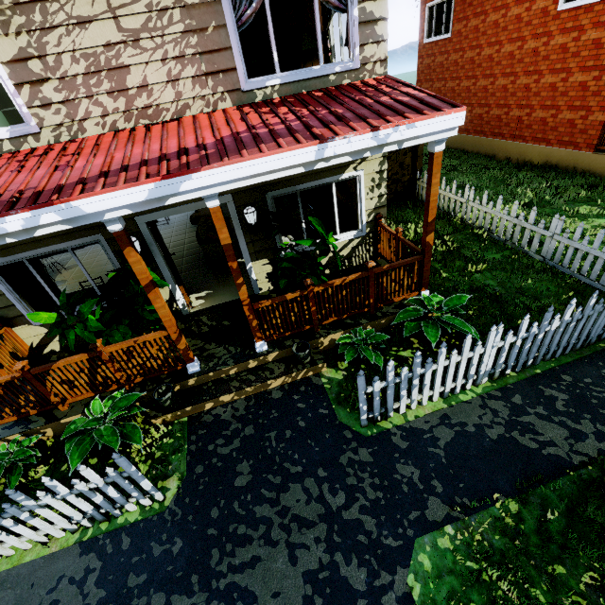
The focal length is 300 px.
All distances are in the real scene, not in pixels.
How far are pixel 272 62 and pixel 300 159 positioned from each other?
713cm

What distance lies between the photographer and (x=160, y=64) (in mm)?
4359

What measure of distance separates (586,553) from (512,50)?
1487 cm

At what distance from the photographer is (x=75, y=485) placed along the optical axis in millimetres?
3451

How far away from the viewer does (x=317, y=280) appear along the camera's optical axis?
17.3 feet

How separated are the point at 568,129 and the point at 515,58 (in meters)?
3.46

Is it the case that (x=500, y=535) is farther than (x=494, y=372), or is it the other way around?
(x=494, y=372)

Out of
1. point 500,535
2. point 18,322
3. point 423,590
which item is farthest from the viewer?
point 18,322

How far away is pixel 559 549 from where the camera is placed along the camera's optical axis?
3.10m

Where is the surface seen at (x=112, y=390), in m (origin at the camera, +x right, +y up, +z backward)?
(-3.25, -1.51, -5.16)

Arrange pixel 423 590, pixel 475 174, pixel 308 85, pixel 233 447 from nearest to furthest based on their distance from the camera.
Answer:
pixel 423 590, pixel 233 447, pixel 308 85, pixel 475 174

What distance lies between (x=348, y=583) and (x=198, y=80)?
6.74m

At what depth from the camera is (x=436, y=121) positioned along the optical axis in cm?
383

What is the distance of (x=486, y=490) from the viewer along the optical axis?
11.8ft

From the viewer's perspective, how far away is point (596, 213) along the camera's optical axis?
805 centimetres

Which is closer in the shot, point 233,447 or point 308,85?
point 233,447

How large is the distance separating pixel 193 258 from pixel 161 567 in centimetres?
714

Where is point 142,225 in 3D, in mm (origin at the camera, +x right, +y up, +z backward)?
(-2878, 1384, -5434)

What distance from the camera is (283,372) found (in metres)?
5.14

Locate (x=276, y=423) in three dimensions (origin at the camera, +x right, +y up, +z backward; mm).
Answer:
(-403, -1868, -4688)

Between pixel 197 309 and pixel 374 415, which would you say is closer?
pixel 374 415

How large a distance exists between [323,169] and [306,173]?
34 centimetres

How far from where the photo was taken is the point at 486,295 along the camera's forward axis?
619 centimetres
